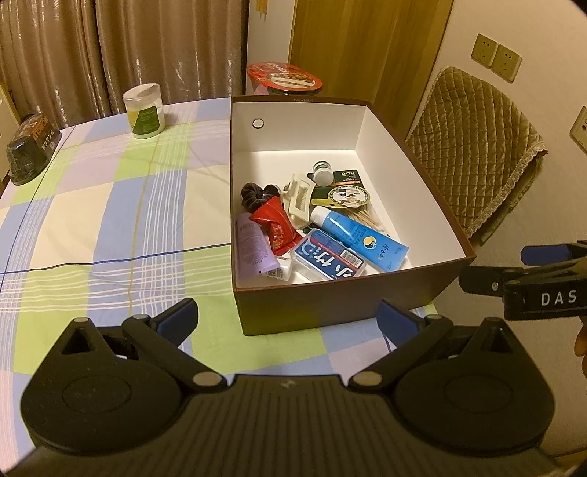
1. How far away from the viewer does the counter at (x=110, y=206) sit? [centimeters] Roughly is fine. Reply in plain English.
The counter at (x=110, y=206) appears at a camera distance of 38 cm.
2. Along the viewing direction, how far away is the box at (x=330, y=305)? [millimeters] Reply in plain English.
The estimated depth of the box at (x=330, y=305) from the camera is 246 mm.
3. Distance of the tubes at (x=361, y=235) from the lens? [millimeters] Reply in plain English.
From where the picture was taken, the tubes at (x=361, y=235) is about 350 mm away.
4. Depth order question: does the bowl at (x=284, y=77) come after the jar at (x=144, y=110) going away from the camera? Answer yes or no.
yes
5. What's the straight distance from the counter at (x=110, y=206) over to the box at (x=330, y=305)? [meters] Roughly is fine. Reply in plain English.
The estimated distance from the box at (x=330, y=305) to the counter at (x=110, y=206) is 0.38 m.
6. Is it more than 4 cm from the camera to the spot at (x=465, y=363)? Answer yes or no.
yes
